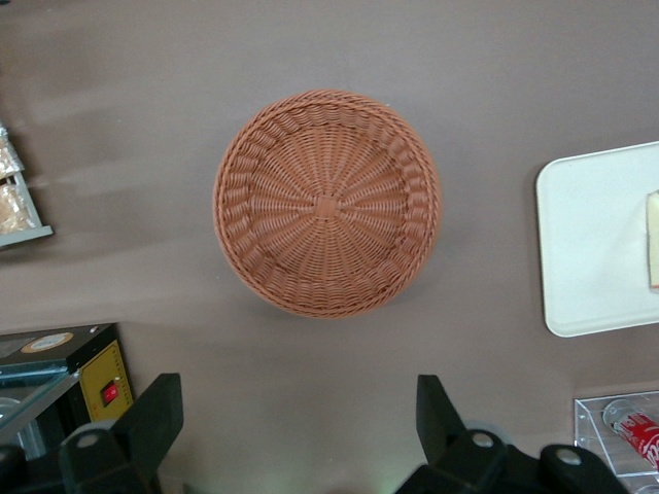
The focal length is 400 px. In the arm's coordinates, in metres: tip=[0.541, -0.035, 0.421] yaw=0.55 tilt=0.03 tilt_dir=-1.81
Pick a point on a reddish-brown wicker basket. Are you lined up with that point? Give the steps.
Reddish-brown wicker basket: at (327, 201)
Going straight down, the gripper lands at: (328, 234)
Gap right in the image ≈ 0.000 m
Gap up in the image ≈ 0.048 m
Image right, in the arm's axes = (cos(yaw), sin(yaw)) = (cos(0.55), sin(0.55)) = (0.853, 0.523)
Image up, in the arm's axes = (-sin(yaw), cos(yaw)) = (-0.523, 0.853)
Move = gap right × image right + gap up × image up = 0.000 × (0.853, 0.523) + 0.048 × (-0.523, 0.853) = (-0.025, 0.041) m
Goal = tip + move = (0.541, -0.035) + (-0.025, 0.041) = (0.516, 0.006) m
Length of the move = √((-0.025)² + 0.041²) = 0.048 m
Lined up (within 0.02 m)? 0.048 ≥ 0.02, so no
